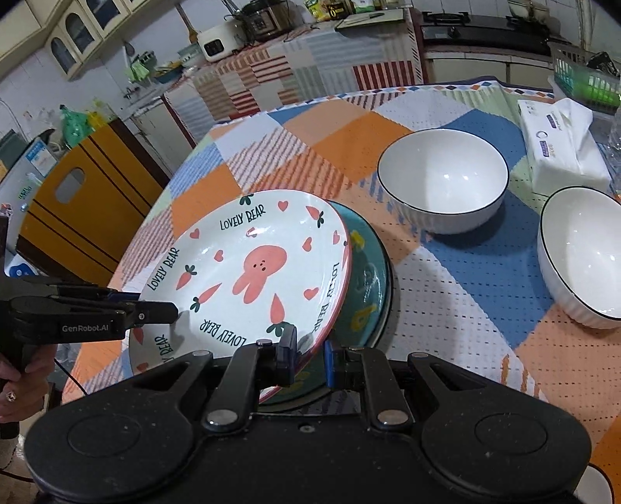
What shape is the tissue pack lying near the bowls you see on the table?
It is roughly a rectangular block, with a tissue sticking out of it.
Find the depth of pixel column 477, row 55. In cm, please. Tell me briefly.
The camera is 74.8 cm from pixel column 477, row 55.
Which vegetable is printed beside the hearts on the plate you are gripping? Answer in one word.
Carrot
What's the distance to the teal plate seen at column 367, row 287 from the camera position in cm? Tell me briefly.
Approximately 19.3 cm.
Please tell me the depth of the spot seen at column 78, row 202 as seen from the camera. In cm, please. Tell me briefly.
Close to 51.8 cm.
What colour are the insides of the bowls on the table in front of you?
White
